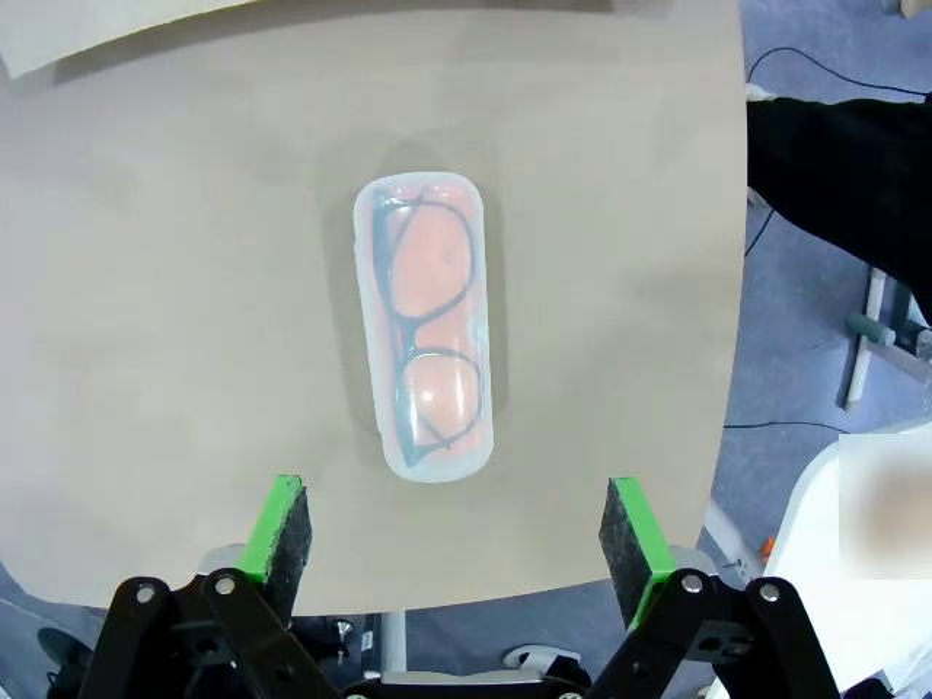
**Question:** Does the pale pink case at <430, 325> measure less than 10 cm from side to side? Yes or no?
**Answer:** yes

